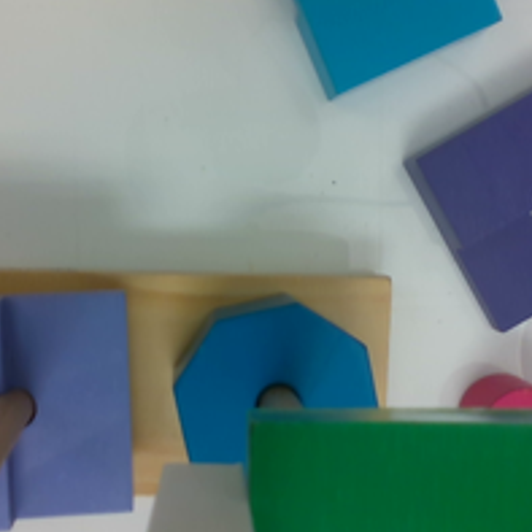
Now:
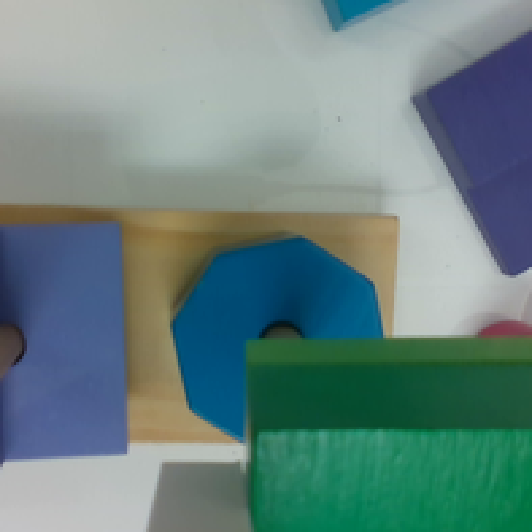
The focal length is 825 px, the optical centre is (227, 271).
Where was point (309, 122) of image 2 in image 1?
[305, 186]
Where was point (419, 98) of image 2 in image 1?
[410, 163]
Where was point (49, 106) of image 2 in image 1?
[58, 174]
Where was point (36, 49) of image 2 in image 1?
[45, 121]
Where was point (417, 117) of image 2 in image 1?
[409, 180]
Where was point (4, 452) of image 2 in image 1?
[15, 511]
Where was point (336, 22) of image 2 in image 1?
[329, 93]
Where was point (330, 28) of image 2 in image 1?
[324, 97]
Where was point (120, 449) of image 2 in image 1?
[126, 506]
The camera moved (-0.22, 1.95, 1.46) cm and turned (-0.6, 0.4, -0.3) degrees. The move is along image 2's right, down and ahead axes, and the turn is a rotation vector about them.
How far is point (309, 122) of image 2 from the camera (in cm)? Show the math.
Same point in image 1: (305, 186)
Lens distortion: small
With the camera's turn undone = (305, 186) rotated by (0.6, -0.4, 0.3) degrees = (300, 178)
Parallax in y = 178 - 122 = 56 px
Pixels from centre = 178 - 271 = -93 px
Depth = (focal length · move down - pixels from centre · move ahead) / parallax = (825 · 1.95 - (-93) · 1.46) / 56 = (1608.75 - (-135.78)) / 56 = 1744.53 / 56 = 31.2 cm
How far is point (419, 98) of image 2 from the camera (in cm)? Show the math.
Same point in image 1: (410, 163)
Lens distortion: small
With the camera's turn undone = (410, 163) rotated by (0.6, -0.4, 0.3) degrees = (405, 155)
Parallax in y = 155 - 98 = 57 px
Pixels from centre = 155 - 271 = -116 px
Depth = (focal length · move down - pixels from centre · move ahead) / parallax = (825 · 1.95 - (-116) · 1.46) / 57 = (1608.75 - (-169.36)) / 57 = 1778.11 / 57 = 31.2 cm
